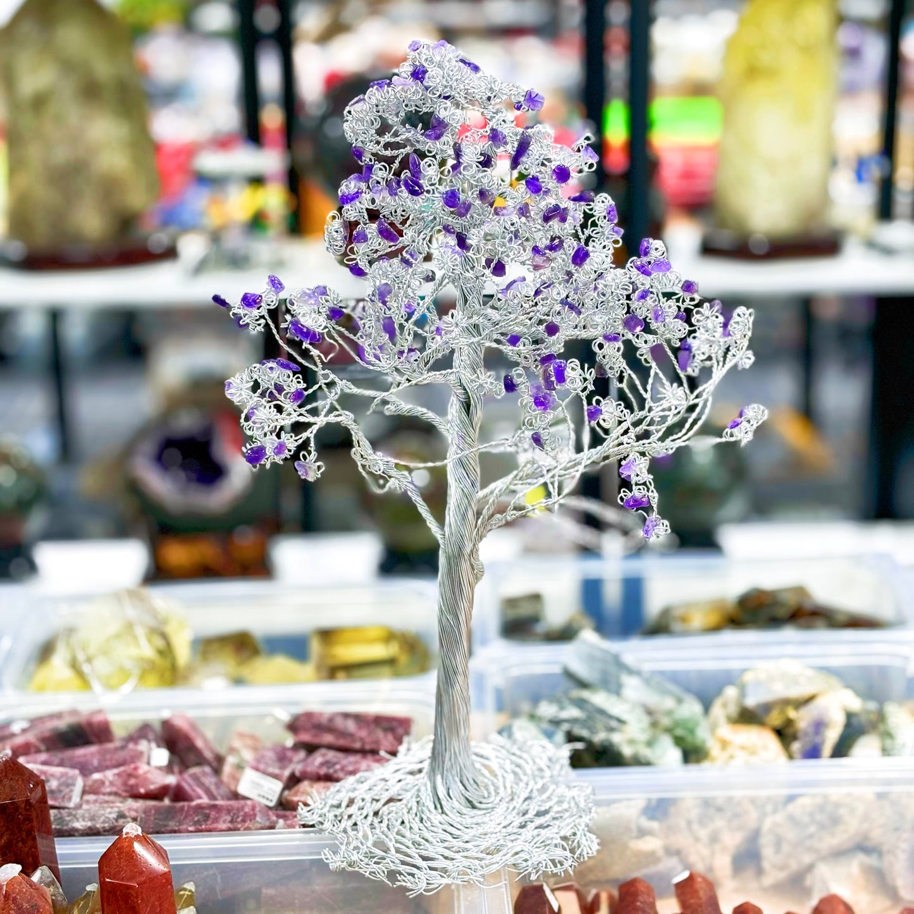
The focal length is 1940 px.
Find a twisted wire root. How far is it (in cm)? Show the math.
Position in the image: (454, 833)
Endpoints: (301, 821), (591, 808)
Apparent size = sqrt((591 - 301)^2 + (821 - 808)^2) = 290 px
Physical size: about 9.8 cm
Depth = focal length * physical size / apparent size = 1940 * 9.8 / 290 = 65.6 cm
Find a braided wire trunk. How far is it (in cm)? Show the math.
Position in the image: (458, 595)
Endpoints: (451, 800), (472, 343)
Apparent size = sqrt((472 - 451)^2 + (800 - 343)^2) = 457 px
Physical size: about 15.4 cm
Depth = focal length * physical size / apparent size = 1940 * 15.4 / 457 = 65.4 cm
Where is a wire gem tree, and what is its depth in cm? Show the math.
Position in the image: (522, 316)
Endpoints: (464, 879), (490, 80)
Apparent size = sqrt((490 - 464)^2 + (879 - 80)^2) = 799 px
Physical size: about 25.7 cm
Depth = focal length * physical size / apparent size = 1940 * 25.7 / 799 = 62.4 cm
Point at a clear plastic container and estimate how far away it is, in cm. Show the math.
Position in the image: (670, 586)
Endpoints: (476, 597), (907, 586)
Apparent size = sqrt((907 - 476)^2 + (597 - 586)^2) = 431 px
Physical size: about 20.3 cm
Depth = focal length * physical size / apparent size = 1940 * 20.3 / 431 = 91.4 cm
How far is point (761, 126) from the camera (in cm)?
100.2
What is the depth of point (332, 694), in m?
0.786
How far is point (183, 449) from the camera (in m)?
1.115
